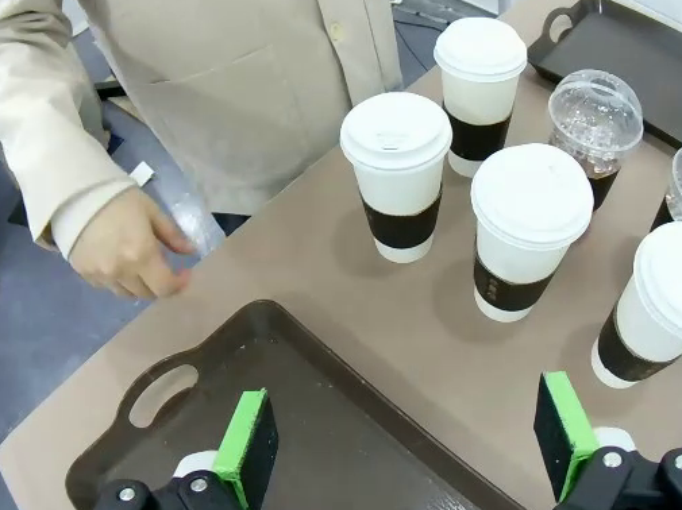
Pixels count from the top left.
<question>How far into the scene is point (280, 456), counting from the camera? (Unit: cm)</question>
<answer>41.1</answer>
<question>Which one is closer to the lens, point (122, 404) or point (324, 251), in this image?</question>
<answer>point (122, 404)</answer>
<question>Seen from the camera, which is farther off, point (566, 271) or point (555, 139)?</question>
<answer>point (566, 271)</answer>
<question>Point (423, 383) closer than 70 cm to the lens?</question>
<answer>yes</answer>
